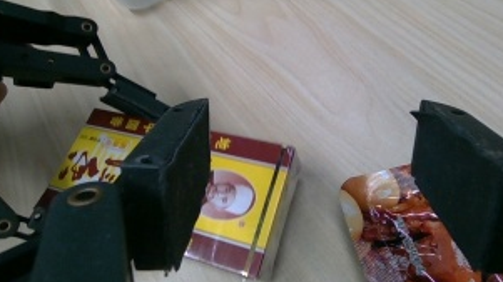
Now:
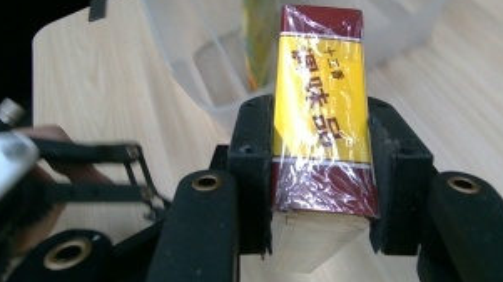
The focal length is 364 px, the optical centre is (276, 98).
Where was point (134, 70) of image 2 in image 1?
out of view
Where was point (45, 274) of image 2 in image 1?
on the gripper
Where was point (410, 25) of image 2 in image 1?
out of view
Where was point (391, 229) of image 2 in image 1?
on the gripper
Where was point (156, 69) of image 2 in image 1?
out of view
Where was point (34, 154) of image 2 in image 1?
moved
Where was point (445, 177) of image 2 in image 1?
on the gripper
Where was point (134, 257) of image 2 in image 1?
on the gripper
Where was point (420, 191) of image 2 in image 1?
on the gripper
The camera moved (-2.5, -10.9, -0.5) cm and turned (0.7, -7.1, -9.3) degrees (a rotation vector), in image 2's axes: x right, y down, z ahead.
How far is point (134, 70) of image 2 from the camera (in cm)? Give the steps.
In image 1: out of view, so can't triangulate
Depth by eye ≈ 38.0 cm
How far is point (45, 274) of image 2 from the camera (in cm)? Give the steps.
In image 1: it moves with the camera, so can't triangulate
Depth by eye ≈ 5.2 cm
